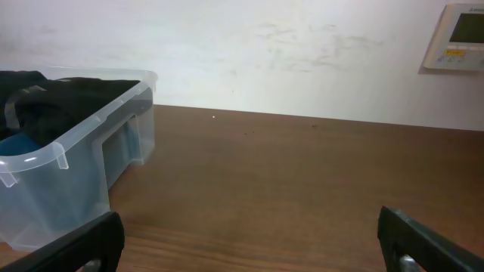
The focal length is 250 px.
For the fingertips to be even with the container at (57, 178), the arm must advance 12.1cm.
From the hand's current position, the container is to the left.
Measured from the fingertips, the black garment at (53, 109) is 26.3cm away.
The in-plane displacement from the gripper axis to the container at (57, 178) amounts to 17.5cm left and 6.4cm down.
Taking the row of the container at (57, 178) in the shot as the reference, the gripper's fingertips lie below it.
